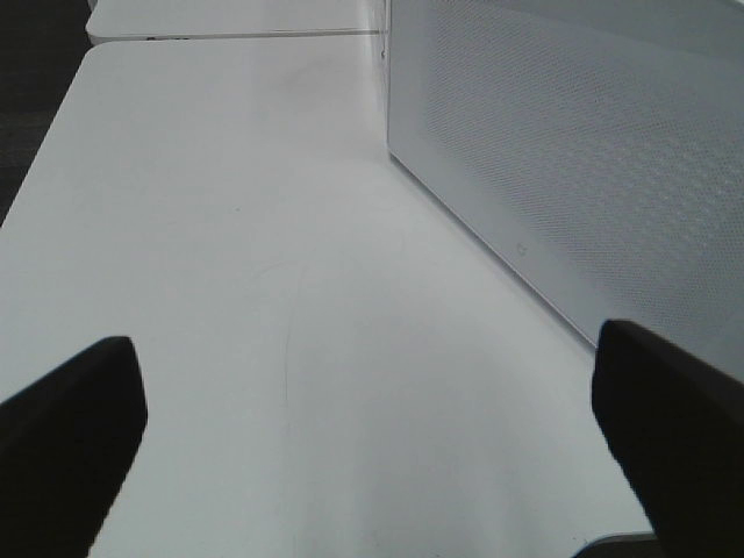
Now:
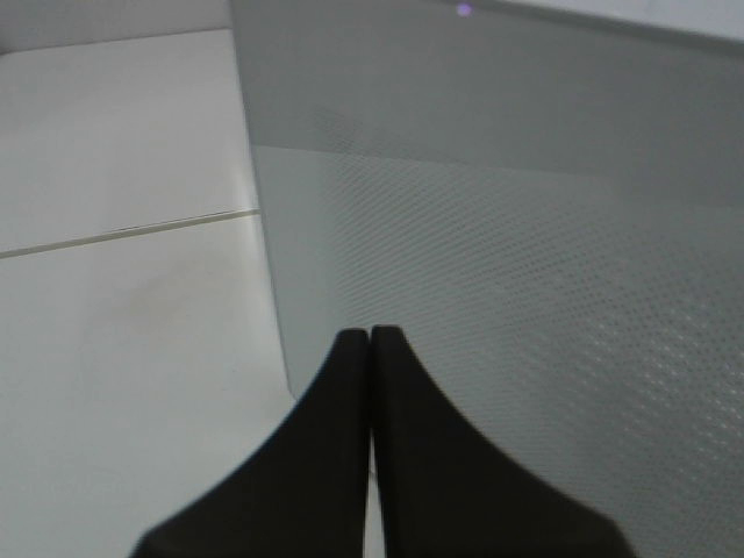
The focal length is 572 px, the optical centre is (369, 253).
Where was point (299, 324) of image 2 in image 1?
[400, 91]
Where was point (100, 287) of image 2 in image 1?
[263, 68]
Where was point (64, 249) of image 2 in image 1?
[237, 39]
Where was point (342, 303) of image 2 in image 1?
[428, 73]
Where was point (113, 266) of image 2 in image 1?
[271, 56]
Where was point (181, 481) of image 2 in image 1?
[317, 180]
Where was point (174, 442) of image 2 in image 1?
[313, 161]
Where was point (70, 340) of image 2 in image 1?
[247, 97]
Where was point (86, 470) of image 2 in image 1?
[262, 166]
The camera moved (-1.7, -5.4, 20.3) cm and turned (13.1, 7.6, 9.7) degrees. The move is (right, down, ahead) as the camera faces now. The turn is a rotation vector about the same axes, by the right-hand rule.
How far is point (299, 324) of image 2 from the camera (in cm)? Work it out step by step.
Match in image 1: (400, 91)
Lens distortion: small
Without the rotation = (400, 91) rotated by (-13.1, -7.6, -9.7) degrees = (308, 229)
Shift in y = 229 - 324 = -95 px
Pixels from centre = 229 - 253 = -24 px
Depth = (focal length * move down - pixels from centre * move ahead) / shift = (572 * (-5.4) - (-24) * 20.3) / (-95) = (-3088.8 - (-487.2)) / (-95) = -2601.6 / (-95) = 27.4 cm
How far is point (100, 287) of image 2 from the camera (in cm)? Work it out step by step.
Match in image 1: (263, 68)
Lens distortion: small
Without the rotation = (263, 68) rotated by (-13.1, -7.6, -9.7) degrees = (170, 227)
Shift in x = 170 - 100 = 70 px
Pixels from centre = 170 - 369 = -199 px
Depth = (focal length * move right - pixels from centre * move ahead) / shift = (572 * (-1.7) - (-199) * 20.3) / 70 = (-972.4 - (-4039.7)) / 70 = 3067.3 / 70 = 43.8 cm
